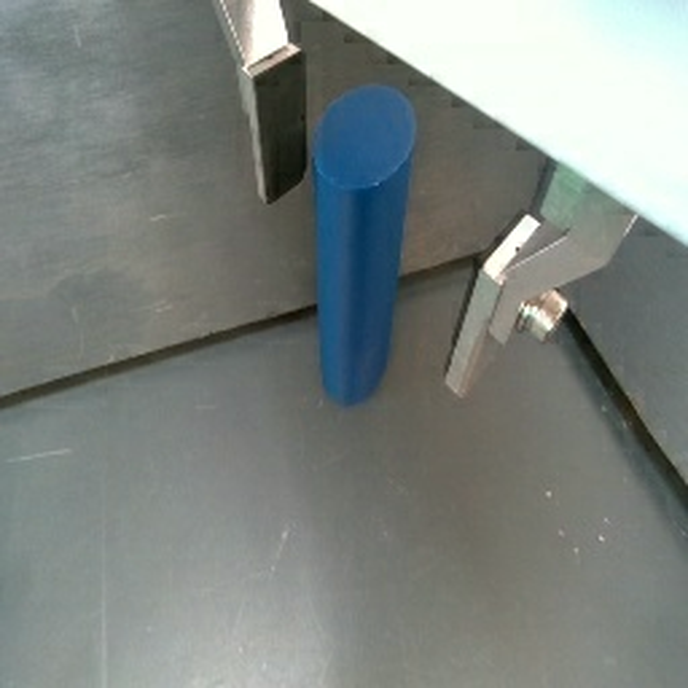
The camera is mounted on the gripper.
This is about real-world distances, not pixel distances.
What distance separates pixel [73, 25] from pixel [520, 638]? Roughly is fine.
approx. 281mm
Tell me how far it is between pixel [79, 589] and pixel [428, 611]. Roughly is fine.
approx. 145mm
Could you tell me how far apart pixel [141, 600] and pixel [592, 495] really are? Roughly is fine.
approx. 202mm
How far from the camera would you say pixel [141, 600] is? Roughly is fine.
approx. 172mm
From the camera, how far is pixel [425, 587]? Roughly is fine.
approx. 174mm
